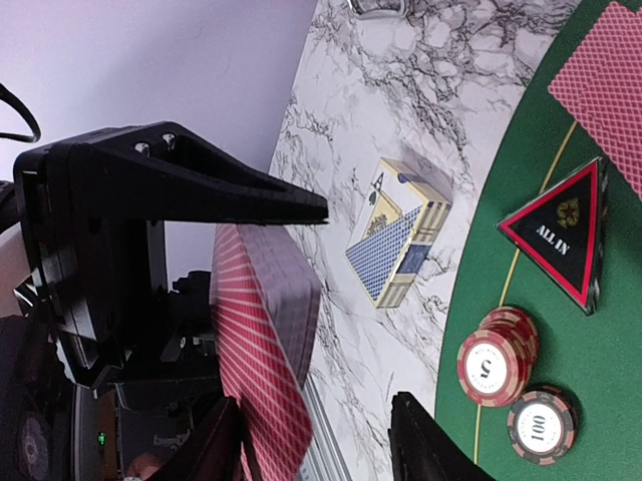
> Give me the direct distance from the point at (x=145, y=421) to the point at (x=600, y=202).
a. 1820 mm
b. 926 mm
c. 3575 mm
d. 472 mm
c
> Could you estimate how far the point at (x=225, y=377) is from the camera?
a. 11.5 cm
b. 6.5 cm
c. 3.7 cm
a
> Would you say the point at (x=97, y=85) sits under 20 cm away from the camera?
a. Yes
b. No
b
